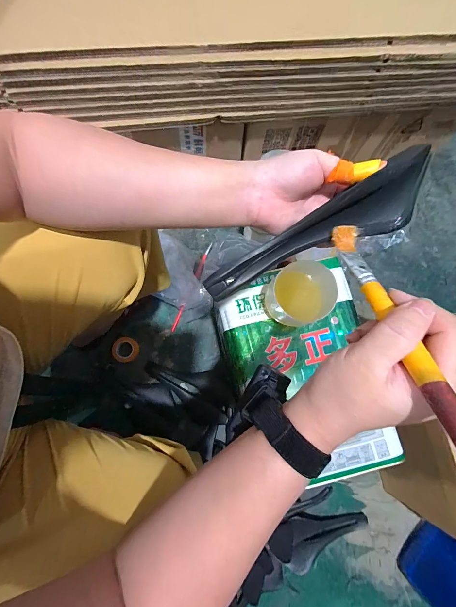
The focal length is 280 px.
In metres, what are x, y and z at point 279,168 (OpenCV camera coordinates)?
(0.046, -0.123, 0.267)

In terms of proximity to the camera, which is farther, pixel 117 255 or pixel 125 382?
pixel 125 382

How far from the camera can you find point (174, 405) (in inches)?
25.47

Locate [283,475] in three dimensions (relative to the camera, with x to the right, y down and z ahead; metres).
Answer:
(0.039, 0.121, 0.191)

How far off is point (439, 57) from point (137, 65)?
15.92 inches

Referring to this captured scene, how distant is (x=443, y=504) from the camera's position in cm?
47.3

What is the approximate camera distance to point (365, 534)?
60.2 centimetres

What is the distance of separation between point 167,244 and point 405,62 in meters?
0.481

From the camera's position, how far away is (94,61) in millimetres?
369

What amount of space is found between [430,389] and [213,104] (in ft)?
1.505

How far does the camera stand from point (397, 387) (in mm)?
170

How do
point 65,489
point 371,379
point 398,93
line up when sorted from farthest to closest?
point 398,93
point 65,489
point 371,379

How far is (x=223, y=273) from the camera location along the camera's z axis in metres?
0.289

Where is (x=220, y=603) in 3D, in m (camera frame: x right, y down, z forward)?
(-0.005, 0.198, 0.175)

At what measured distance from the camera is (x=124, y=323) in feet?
2.287

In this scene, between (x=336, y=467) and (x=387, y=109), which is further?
(x=387, y=109)

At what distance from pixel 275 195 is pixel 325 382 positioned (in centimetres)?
17.5

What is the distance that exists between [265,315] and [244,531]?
32.3cm

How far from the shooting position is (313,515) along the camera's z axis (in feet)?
1.989

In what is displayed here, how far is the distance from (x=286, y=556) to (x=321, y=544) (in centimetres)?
8.0

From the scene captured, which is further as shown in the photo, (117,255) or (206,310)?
(206,310)

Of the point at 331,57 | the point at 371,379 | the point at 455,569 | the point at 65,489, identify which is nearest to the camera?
the point at 371,379

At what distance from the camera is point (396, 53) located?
40.1 cm
